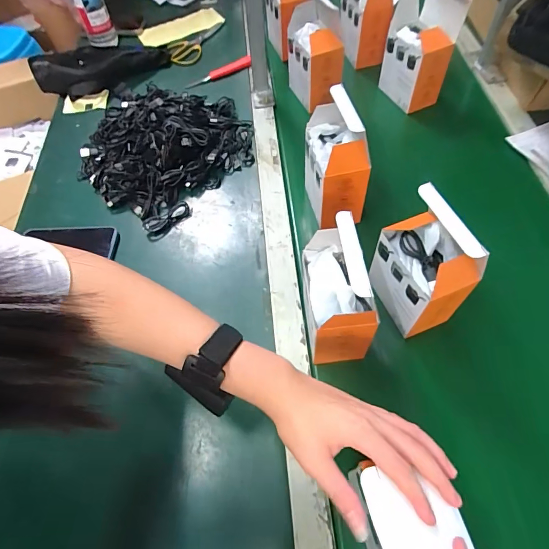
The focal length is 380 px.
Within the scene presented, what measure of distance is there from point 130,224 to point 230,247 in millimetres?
169

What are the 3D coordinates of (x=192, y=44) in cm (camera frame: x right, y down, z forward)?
(-18.5, -52.0, 85.0)

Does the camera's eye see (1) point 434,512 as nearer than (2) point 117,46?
Yes

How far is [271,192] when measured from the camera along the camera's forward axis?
609 millimetres

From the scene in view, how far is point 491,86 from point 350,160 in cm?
48.2

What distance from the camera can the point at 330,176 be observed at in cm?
48.0

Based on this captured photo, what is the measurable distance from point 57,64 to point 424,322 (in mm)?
898

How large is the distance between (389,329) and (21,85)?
3.556 ft

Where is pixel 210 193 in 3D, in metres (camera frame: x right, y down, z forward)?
(-0.105, -0.134, 0.620)

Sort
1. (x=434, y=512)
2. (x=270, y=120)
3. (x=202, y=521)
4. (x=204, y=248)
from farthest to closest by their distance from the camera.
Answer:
(x=270, y=120) → (x=204, y=248) → (x=202, y=521) → (x=434, y=512)

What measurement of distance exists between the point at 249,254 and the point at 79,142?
16.38 inches

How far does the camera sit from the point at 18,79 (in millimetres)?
960

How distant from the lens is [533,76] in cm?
62.8

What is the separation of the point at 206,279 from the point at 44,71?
2.180ft

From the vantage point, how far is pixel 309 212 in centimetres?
67.4

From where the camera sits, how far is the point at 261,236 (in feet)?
1.844

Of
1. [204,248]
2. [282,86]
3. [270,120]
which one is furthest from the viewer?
[282,86]

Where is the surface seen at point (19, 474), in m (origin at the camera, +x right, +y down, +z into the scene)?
(-0.312, 0.245, 0.460)

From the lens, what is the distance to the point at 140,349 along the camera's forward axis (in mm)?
324

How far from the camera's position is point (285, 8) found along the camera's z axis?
739 millimetres

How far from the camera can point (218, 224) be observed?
0.581 metres

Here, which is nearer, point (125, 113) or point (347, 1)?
point (125, 113)

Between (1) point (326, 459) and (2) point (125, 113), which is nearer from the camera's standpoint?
(1) point (326, 459)
